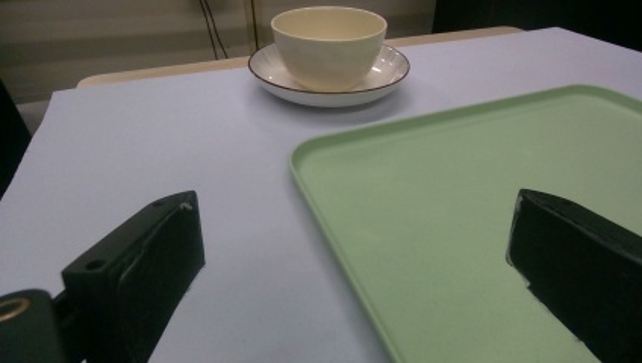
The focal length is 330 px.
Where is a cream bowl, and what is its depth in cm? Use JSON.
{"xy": [326, 26], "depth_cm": 39.2}
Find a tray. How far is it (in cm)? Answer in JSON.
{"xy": [411, 183], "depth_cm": 25.5}
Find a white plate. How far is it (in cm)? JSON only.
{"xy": [391, 67], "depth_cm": 39.2}
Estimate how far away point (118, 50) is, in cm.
129.1
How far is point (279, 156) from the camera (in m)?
0.286
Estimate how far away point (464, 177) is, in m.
0.262
